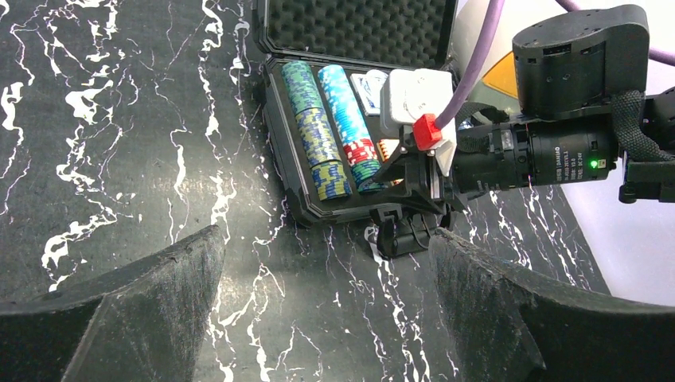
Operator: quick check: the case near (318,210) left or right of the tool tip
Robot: left
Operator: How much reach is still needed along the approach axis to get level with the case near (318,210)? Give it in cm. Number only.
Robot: 13.3
